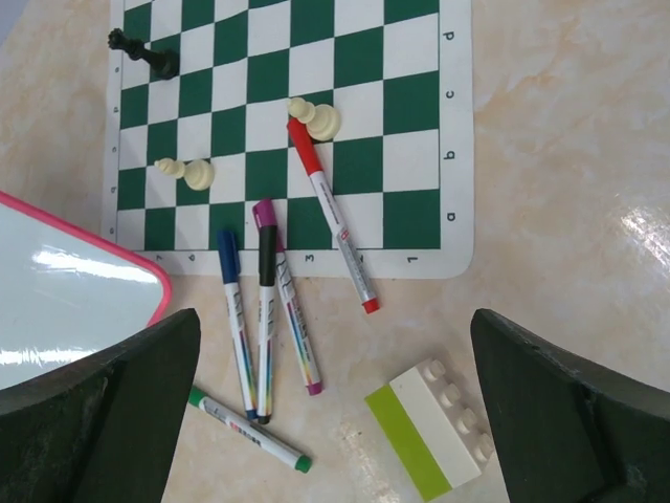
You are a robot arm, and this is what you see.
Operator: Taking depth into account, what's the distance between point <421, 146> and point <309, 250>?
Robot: 10.3 centimeters.
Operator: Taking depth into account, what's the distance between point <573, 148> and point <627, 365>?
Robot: 11.8 centimeters.
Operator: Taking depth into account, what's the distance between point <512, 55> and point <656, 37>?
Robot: 7.1 centimeters.
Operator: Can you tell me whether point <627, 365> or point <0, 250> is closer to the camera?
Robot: Point <627, 365>.
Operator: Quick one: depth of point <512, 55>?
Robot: 26.0 centimeters.
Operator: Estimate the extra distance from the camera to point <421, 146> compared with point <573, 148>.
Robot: 4.0 centimeters.
